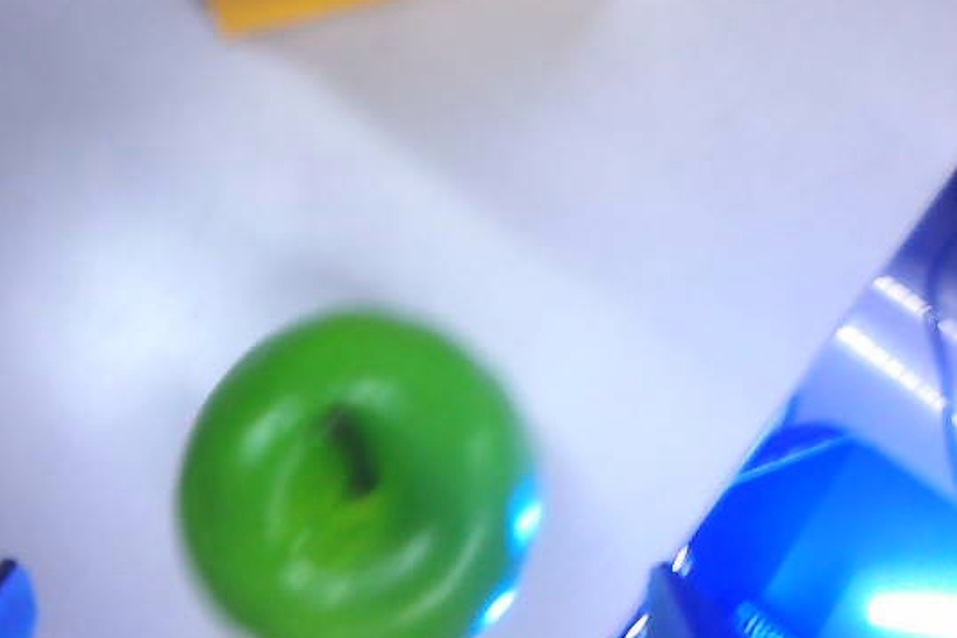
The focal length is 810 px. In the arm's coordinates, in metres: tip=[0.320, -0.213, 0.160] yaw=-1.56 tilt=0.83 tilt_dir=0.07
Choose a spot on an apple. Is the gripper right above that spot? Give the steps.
Apple: at (360, 510)
Going straight down, the gripper lands at: (384, 551)
Offset right in the image ≈ -0.006 m
Offset up in the image ≈ 0.008 m
Image right, in the arm's axes = (cos(yaw), sin(yaw)) = (cos(-1.56), sin(-1.56)) = (0.011, -1.000)
Image up, in the arm's axes = (-sin(yaw), cos(yaw)) = (1.000, 0.011)
Move = offset right × image right + offset up × image up = -0.006 × (0.011, -1.000) + 0.008 × (1.000, 0.011) = (0.008, 0.006) m
New position = tip + move = (0.320, -0.213) + (0.008, 0.006) = (0.328, -0.207) m
Distance to move = √(0.008² + 0.006²) = 0.010 m
Lined up (within 0.02 m)? 0.010 < 0.02, so yes
